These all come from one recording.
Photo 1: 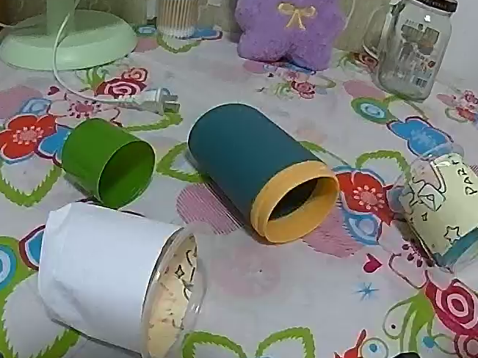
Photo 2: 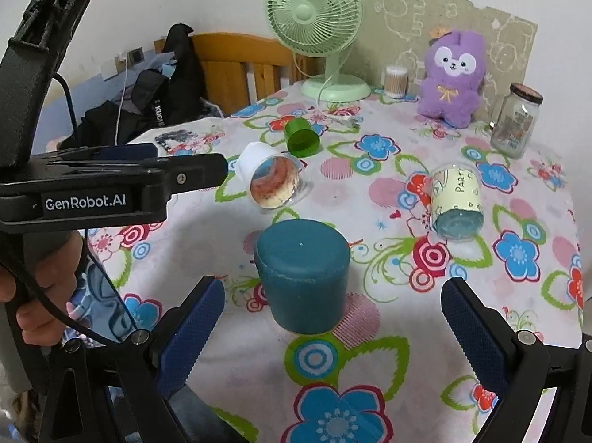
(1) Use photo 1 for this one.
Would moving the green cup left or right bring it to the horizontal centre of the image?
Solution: Right
